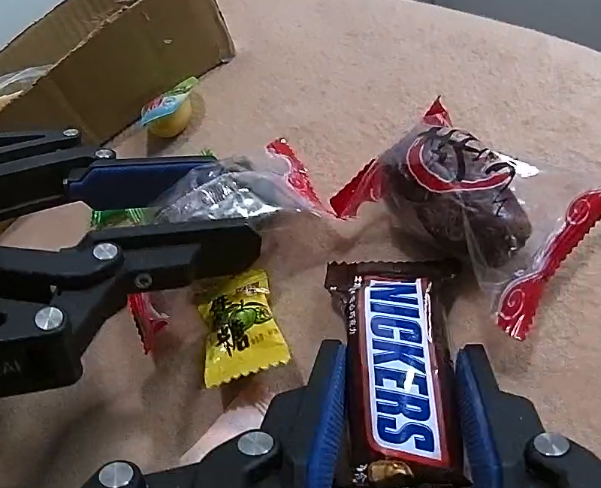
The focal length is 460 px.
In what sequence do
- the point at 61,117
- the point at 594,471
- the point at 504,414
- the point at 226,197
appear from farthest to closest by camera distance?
the point at 61,117
the point at 226,197
the point at 504,414
the point at 594,471

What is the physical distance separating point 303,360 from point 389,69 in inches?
5.55

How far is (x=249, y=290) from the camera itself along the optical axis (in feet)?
0.500

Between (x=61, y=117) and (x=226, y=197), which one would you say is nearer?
(x=226, y=197)

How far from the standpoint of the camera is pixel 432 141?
127 millimetres

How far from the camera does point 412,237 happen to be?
0.150 m

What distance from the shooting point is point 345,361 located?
0.114 metres

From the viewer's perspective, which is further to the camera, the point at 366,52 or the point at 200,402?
the point at 366,52

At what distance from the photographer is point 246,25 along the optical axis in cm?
28.5

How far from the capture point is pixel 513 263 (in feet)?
0.382

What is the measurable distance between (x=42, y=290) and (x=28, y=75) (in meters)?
0.240

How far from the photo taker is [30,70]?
0.273 metres

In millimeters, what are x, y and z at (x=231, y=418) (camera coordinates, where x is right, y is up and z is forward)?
(-23, -52, 134)

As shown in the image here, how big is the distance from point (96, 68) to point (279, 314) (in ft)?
0.571

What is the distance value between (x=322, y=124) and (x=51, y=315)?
0.140 metres

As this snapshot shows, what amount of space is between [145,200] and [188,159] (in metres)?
0.022

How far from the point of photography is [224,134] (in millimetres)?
219

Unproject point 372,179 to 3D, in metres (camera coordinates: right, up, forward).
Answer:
(0.022, 0.021, 0.145)

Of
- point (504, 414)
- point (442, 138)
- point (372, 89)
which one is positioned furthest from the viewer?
point (372, 89)

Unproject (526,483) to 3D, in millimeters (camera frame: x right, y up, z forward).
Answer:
(37, -42, 65)

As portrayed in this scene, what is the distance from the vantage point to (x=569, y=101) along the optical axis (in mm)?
159

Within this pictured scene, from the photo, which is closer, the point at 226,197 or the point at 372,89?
the point at 226,197

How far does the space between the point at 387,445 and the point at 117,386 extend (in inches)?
4.25
